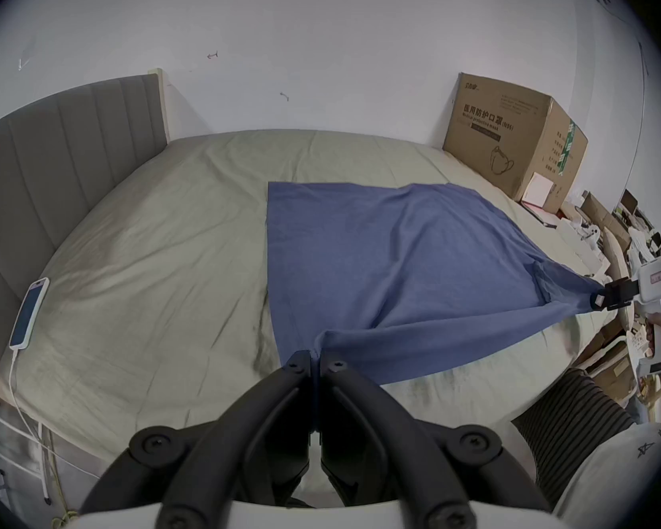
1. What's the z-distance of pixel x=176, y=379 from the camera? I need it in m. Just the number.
0.178
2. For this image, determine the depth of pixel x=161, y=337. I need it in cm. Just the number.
20.4
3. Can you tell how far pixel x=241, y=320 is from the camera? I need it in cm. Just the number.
24.1
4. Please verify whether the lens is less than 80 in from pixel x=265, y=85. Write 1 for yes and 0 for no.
1
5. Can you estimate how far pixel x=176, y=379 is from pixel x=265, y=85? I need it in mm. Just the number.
1117
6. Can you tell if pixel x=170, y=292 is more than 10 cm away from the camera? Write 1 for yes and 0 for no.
1
